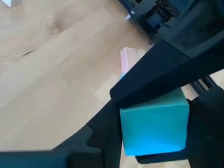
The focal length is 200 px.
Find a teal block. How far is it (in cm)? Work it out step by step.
Location: (153, 122)
Opposite edges: (122, 128), (188, 118)
Apparent span = √((188 − 122)² + (128 − 118)²) = 67 px
True span ≈ 2.9 cm
Depth = focal length × true span ÷ apparent span = 200 × 2.9 ÷ 67 = 8.7 cm
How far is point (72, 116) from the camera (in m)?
0.392
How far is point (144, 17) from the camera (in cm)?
54.3
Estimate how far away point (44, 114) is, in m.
0.366
